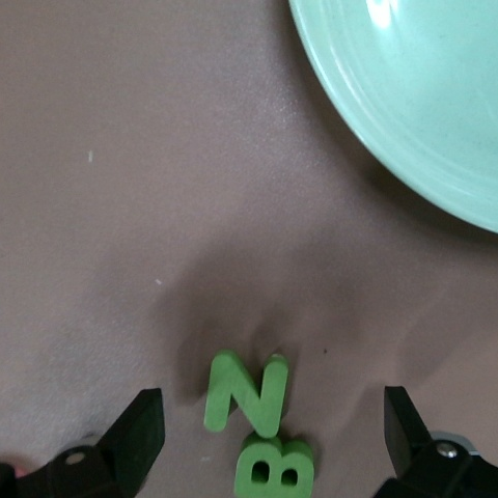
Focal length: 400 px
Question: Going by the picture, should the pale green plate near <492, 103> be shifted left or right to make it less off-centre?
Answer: left

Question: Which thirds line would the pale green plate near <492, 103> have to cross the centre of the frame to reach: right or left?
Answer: left

